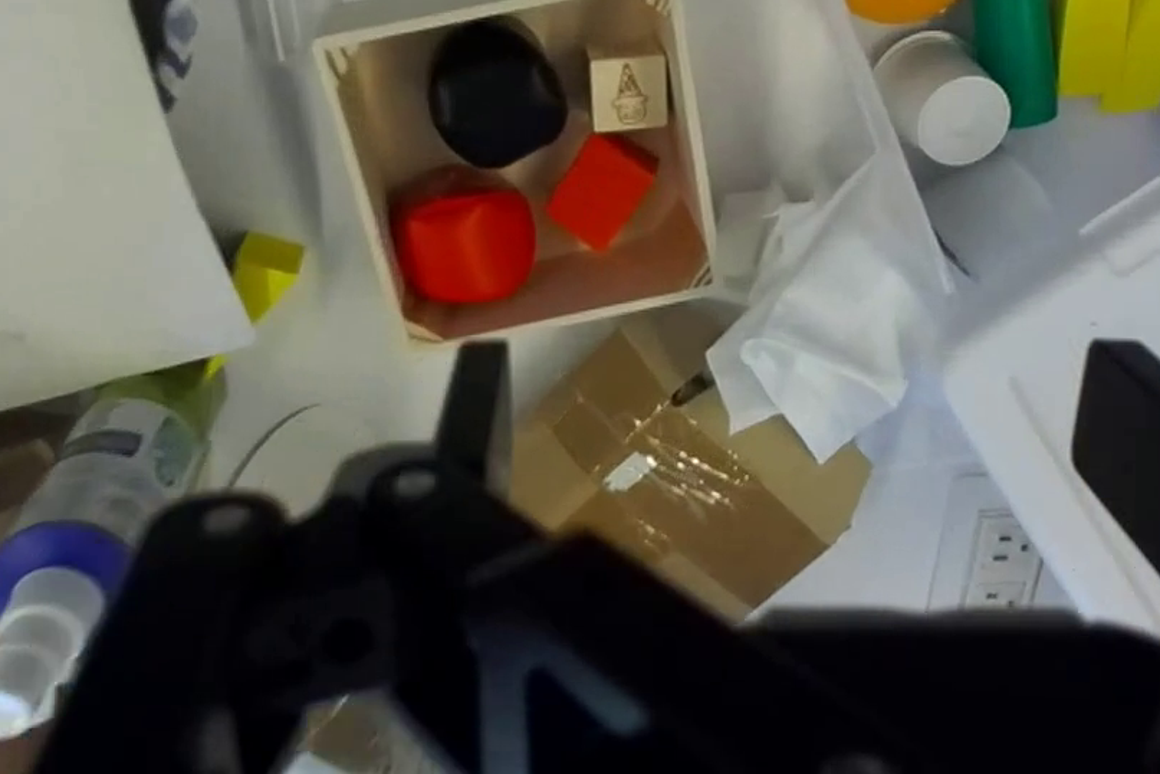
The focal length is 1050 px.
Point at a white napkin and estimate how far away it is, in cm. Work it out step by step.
Location: (809, 354)
Opposite edges: (759, 268), (913, 343)
Size in the image = sqrt((913 - 759)^2 + (343 - 268)^2) = 171 px
Real size ≈ 7.0 cm
Depth = focal length * real size / size in the image = 1050 * 7.0 / 171 = 43.0 cm
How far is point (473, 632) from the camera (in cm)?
9.7
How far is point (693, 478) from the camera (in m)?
0.468
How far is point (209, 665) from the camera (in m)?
0.087
